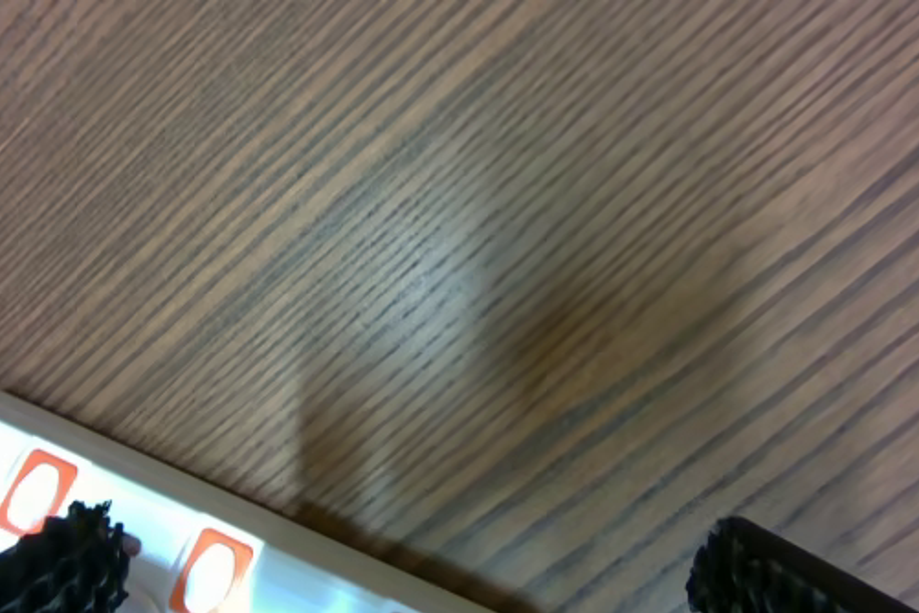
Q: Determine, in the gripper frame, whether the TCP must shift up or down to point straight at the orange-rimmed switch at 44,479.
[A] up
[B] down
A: B
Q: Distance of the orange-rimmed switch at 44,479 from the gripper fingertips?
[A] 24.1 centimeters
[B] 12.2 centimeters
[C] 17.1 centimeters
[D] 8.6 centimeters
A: B
